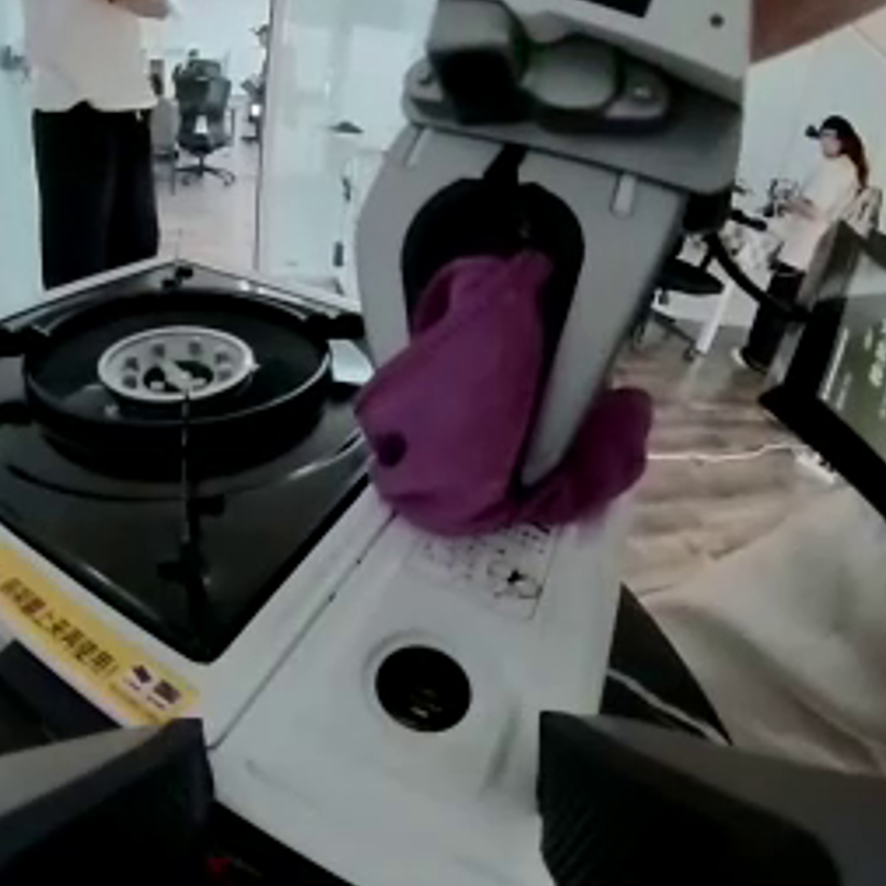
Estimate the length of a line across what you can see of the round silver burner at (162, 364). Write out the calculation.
Physical span ≈ 6.8 cm
Endpoints: (99, 364), (253, 364)
Apparent span = 253 − 99 = 154 px
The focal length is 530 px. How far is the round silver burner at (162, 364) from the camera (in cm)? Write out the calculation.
Depth = focal length × physical span / apparent span = 530 × 6.8 / 154 = 23.4 cm
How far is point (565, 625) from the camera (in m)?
0.14
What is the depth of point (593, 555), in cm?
16.3
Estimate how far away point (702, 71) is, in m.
0.10
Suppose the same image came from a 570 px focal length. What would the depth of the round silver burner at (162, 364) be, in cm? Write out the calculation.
Depth = focal length × physical span / apparent span = 570 × 6.8 / 154 = 25.2 cm
